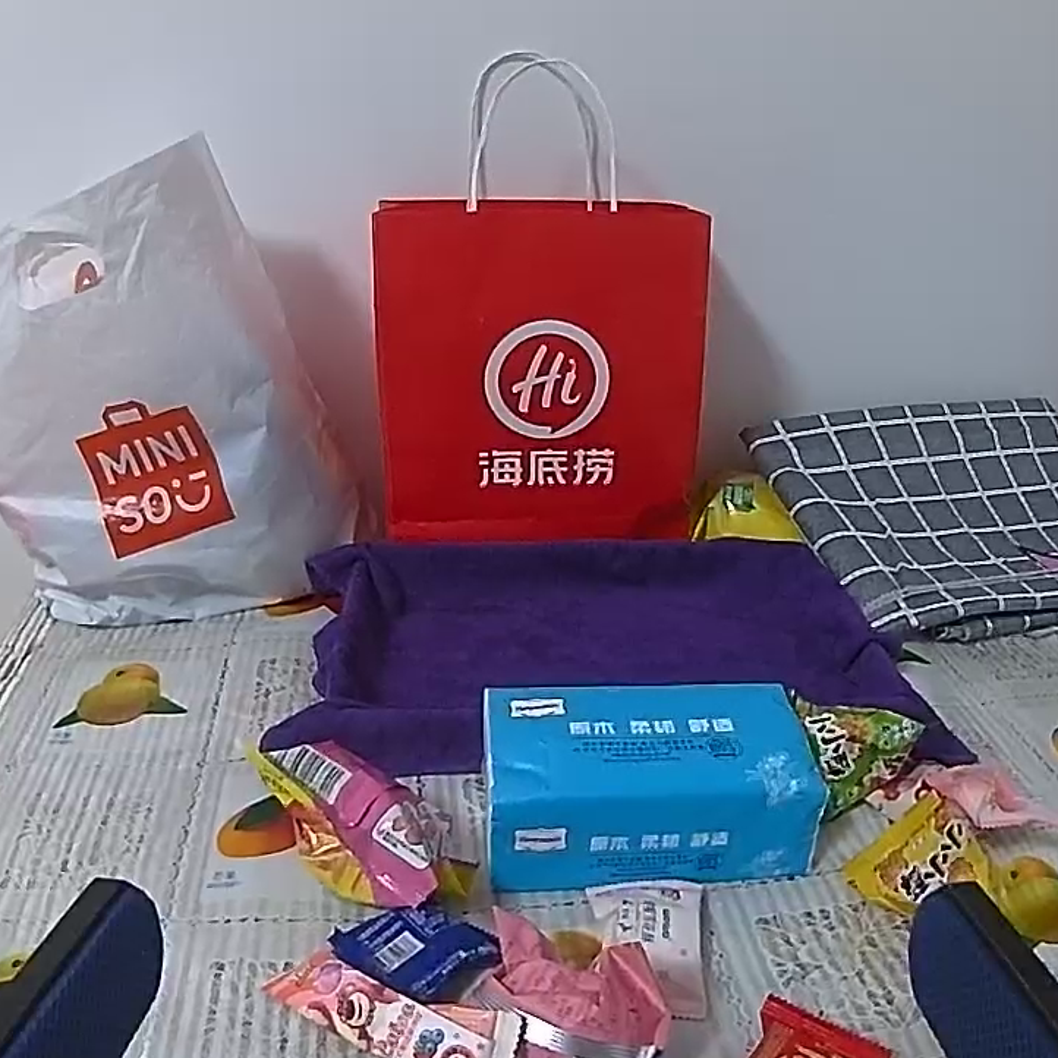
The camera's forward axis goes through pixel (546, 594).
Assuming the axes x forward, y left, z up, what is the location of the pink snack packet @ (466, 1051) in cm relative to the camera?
(28.9, 2.3, -14.6)
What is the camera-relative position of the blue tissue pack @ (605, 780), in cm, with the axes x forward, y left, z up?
(38.7, -3.1, -6.5)
